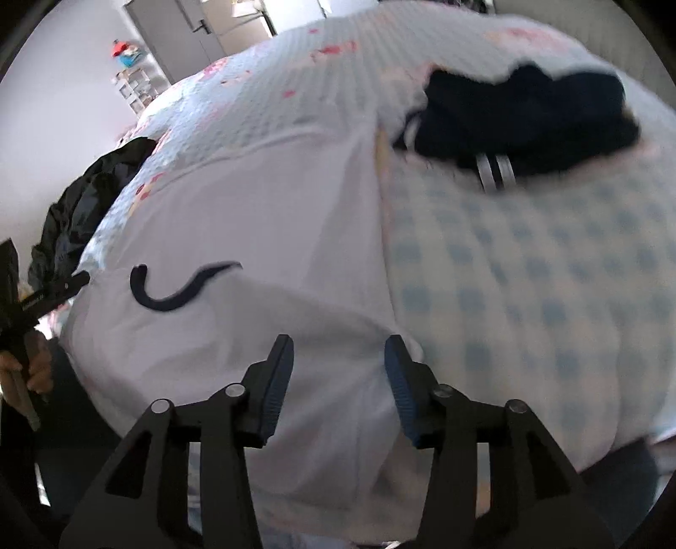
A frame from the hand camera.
Operator: How far does the surface at (392, 161) lie from the point of view of this shot?
Robot: 0.213 meters.
Operator: Roughly how far is the surface at (259, 332) from the surface at (229, 150) in the actual scene?
Robot: It's about 0.314 meters.
Operator: I'd like the distance from the camera to the surface at (259, 332).
Robot: Maybe 0.145 meters.
Operator: The surface at (392, 161) and the surface at (349, 381): distance?
Robot: Approximately 0.183 meters.
Operator: Any idea how far the surface at (403, 189) is from the surface at (254, 66)?
Robot: roughly 0.878 meters
Operator: Can you tell how far the surface at (349, 381) is from the camera?
Robot: 0.122 meters.
